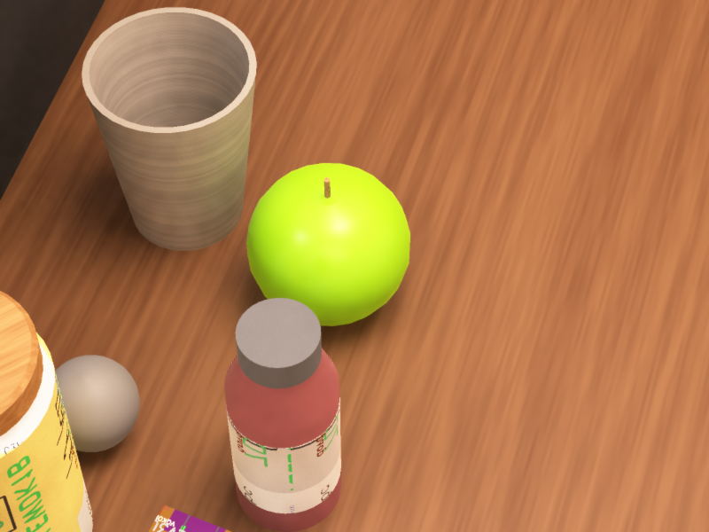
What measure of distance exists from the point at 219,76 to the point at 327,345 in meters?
0.126

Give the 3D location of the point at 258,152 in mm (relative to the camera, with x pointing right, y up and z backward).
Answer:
(-45, 53, -774)

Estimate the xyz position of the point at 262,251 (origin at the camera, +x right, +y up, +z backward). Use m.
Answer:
(-0.038, 0.006, -0.679)

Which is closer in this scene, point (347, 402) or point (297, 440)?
point (297, 440)

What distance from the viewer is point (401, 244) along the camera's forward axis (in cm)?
68.3

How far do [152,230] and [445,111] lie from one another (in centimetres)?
15.6

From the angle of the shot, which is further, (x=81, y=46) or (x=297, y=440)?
(x=81, y=46)

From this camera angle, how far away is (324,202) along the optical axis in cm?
67.3

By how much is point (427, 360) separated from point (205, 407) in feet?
0.314

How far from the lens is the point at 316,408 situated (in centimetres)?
59.5

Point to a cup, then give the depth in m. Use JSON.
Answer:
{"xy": [170, 89], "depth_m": 0.732}

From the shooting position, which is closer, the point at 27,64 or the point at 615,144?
the point at 27,64

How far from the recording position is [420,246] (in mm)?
740

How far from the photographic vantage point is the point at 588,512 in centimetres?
65.8

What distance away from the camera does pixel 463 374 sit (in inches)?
27.48

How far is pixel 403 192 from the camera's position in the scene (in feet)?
2.489

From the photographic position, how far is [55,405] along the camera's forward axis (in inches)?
22.42
